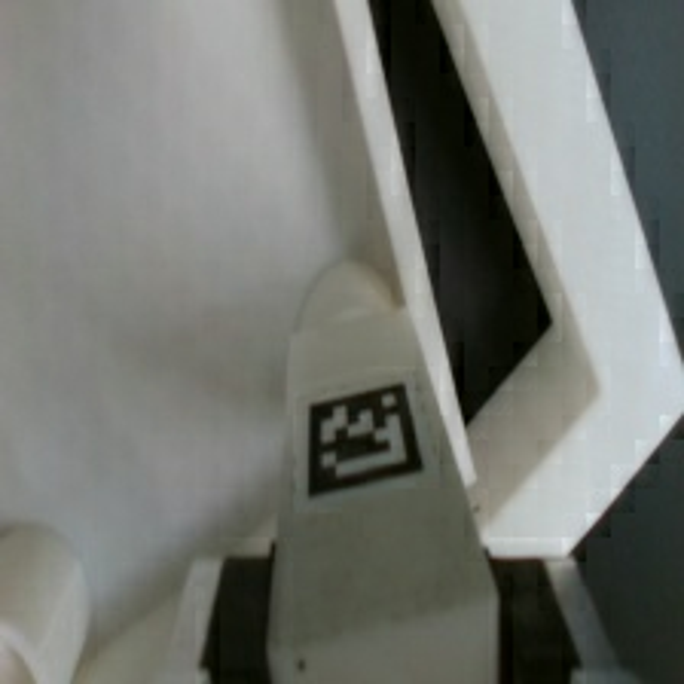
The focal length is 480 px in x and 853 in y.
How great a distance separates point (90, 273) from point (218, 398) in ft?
0.140

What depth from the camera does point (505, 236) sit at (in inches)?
5.94

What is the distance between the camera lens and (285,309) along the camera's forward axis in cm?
14.9

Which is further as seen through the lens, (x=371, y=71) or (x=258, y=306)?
(x=258, y=306)

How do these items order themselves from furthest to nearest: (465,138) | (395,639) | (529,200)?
(465,138), (529,200), (395,639)

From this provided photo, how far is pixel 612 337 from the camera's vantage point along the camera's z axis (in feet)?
0.425

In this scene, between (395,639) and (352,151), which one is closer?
(395,639)

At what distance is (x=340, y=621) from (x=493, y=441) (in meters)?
0.096

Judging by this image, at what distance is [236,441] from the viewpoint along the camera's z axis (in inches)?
6.20

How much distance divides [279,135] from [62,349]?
76 millimetres

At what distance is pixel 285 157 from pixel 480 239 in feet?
0.203

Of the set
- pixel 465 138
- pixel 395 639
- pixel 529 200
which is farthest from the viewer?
pixel 465 138

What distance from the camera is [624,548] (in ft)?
0.586

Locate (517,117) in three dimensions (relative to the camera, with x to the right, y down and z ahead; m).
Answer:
(0.041, -0.030, 0.116)

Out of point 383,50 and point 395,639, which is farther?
point 383,50

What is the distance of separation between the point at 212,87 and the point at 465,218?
0.255 ft

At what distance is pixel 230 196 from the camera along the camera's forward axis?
14.2 cm

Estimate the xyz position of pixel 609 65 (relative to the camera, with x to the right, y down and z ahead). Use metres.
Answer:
(0.077, -0.045, 0.143)

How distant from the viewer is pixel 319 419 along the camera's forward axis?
0.095m

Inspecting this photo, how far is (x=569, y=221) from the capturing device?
0.401 feet

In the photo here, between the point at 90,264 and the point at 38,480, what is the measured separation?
47 mm

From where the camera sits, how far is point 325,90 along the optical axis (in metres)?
0.137

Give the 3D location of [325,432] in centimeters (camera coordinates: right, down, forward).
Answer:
(-0.4, 1.1, 9.4)
